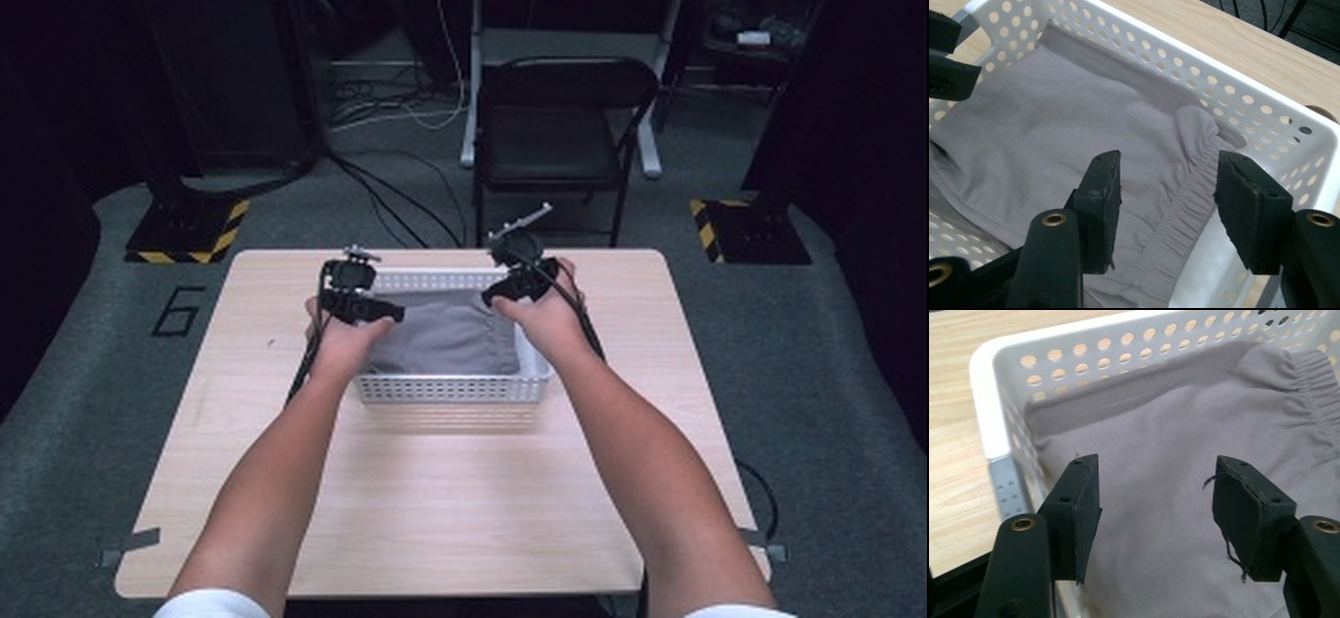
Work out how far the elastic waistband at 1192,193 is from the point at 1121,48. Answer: Somewhere around 138 mm.
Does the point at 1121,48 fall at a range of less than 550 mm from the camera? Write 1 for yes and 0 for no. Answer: 1
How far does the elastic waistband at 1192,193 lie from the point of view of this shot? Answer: 213 mm or so.
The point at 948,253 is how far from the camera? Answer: Estimated at 173 mm.
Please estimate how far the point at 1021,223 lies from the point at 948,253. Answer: Looks like 54 mm.
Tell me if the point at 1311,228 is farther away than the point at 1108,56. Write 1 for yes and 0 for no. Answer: 0
